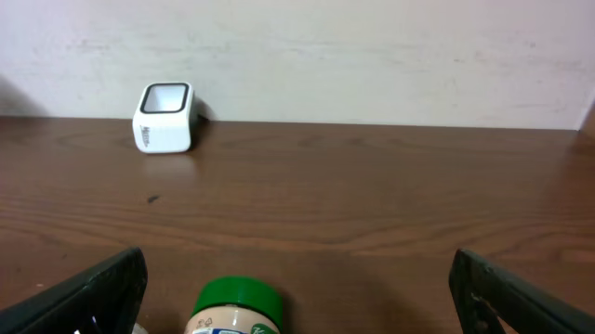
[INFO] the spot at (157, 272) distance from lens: 29.7cm
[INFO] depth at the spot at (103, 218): 36.3cm
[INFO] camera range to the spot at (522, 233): 34.9cm
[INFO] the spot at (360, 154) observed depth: 50.9cm
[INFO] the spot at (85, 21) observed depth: 53.5cm
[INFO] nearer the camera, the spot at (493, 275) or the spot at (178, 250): The spot at (493, 275)
